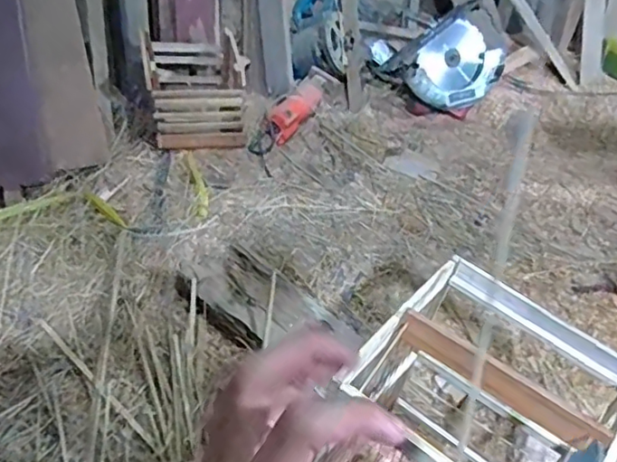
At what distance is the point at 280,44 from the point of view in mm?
1394

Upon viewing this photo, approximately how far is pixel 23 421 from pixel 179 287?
30.2 cm

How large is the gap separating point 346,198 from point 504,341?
16.43 inches

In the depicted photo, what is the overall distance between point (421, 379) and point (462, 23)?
835mm

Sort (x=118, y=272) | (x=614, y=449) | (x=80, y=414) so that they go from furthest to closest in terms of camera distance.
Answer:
(x=118, y=272)
(x=80, y=414)
(x=614, y=449)

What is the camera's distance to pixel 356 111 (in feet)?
4.677

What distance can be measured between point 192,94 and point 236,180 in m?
0.206

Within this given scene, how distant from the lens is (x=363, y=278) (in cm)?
105.1

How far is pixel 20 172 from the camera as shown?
1.110 meters

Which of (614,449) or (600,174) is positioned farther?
(600,174)

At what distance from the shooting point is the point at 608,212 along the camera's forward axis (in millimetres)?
1246

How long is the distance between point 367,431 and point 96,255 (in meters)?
0.914

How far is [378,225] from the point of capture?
1.149 meters

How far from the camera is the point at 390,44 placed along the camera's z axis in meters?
1.590

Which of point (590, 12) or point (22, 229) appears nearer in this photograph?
point (22, 229)

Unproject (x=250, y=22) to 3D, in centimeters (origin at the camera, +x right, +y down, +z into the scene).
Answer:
(-14.1, -50.6, 141.7)

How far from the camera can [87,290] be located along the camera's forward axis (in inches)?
38.25

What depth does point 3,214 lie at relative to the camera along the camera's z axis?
1.070 m

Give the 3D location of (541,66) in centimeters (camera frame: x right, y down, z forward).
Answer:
(65.8, -46.5, 163.8)

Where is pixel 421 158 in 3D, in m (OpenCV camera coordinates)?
(0.258, -0.166, 1.334)

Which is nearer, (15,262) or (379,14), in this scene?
(15,262)

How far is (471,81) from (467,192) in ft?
0.938

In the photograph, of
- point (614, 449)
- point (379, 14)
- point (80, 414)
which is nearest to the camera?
point (614, 449)
